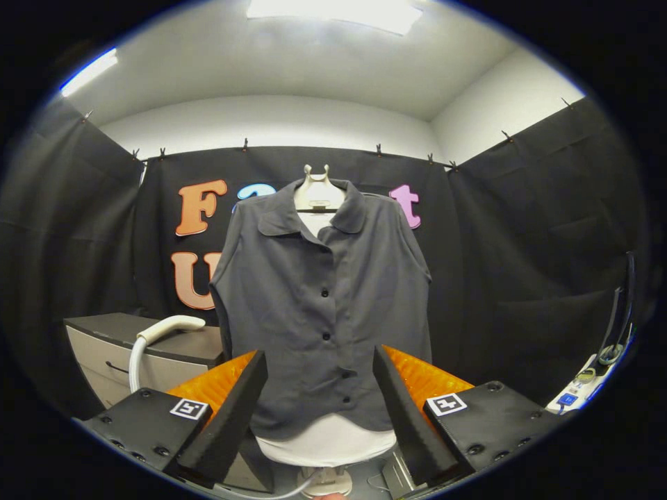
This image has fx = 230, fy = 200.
Question: For the spot at pixel (158, 253) and the small square black-and-white marker located at (189, 408), how much farther from the camera is the first?
[A] 509 millimeters [B] 922 millimeters [C] 155 millimeters [D] 280 millimeters
Answer: [B] 922 millimeters

Question: Camera-to-spot at pixel (370, 248) range?
[A] 487 millimeters [B] 2136 millimeters [C] 1020 millimeters
Answer: [A] 487 millimeters

Question: How far is the small square black-and-white marker located at (189, 408) to the spot at pixel (182, 366)?
[A] 433 millimeters [B] 887 millimeters [C] 211 millimeters
Answer: [A] 433 millimeters

Question: Are the camera and the spot at pixel (262, 171) less than 2000 millimeters apart?
[A] No [B] Yes
Answer: [B] Yes

Question: What is the depth value of the spot at pixel (182, 366)?
[A] 1289 millimeters [B] 524 millimeters [C] 822 millimeters [D] 334 millimeters
Answer: [D] 334 millimeters

